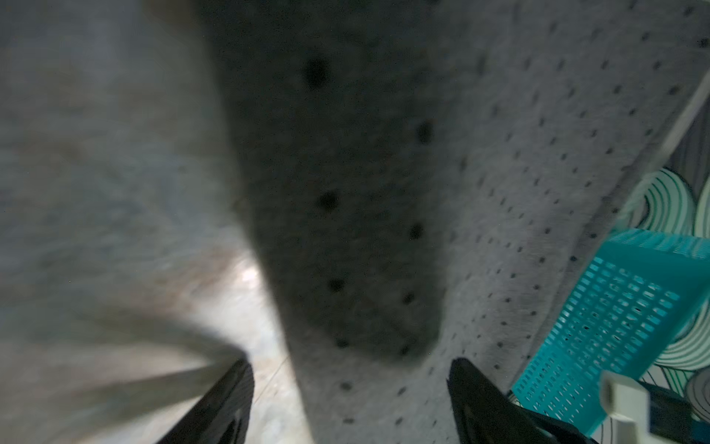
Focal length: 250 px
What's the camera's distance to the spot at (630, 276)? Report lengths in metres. 0.312 m
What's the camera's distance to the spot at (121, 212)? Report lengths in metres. 0.053 m
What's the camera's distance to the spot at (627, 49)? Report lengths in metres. 0.107 m
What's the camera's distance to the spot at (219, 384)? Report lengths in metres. 0.076 m
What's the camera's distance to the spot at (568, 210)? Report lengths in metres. 0.149 m
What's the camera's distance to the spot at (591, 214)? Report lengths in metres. 0.166 m
